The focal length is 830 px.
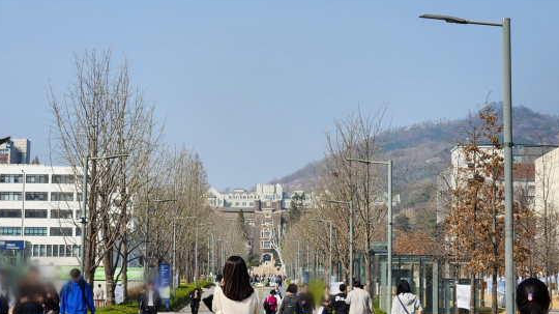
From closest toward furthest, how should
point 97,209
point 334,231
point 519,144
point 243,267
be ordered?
point 243,267, point 519,144, point 97,209, point 334,231

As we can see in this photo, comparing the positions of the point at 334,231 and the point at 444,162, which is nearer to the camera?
the point at 444,162

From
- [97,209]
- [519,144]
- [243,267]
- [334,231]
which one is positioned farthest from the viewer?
[334,231]

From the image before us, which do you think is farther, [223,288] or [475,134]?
[475,134]

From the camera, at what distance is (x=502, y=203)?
31.5 meters

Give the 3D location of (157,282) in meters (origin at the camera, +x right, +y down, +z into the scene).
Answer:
(-4.06, 4.18, 27.55)

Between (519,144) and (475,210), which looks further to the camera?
(475,210)

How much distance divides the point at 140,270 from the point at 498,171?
34.4 m

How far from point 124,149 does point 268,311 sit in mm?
11134

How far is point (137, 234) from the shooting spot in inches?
2050

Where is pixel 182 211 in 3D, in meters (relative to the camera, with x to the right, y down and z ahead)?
(-7.75, 4.40, 66.19)

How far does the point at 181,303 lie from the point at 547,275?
25.1 m

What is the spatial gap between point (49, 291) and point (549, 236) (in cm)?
3327

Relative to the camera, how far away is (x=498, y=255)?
97.7ft

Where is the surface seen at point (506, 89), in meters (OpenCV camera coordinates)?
(4.10, -1.21, 15.07)

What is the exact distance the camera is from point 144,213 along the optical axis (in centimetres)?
4766

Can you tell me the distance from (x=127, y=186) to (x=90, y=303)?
68.5 ft

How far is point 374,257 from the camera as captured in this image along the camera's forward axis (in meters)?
40.5

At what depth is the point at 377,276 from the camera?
131 ft

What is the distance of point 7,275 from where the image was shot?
17.5 meters

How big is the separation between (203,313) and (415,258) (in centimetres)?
1605

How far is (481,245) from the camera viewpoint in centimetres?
3081

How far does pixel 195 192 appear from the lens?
72089 mm
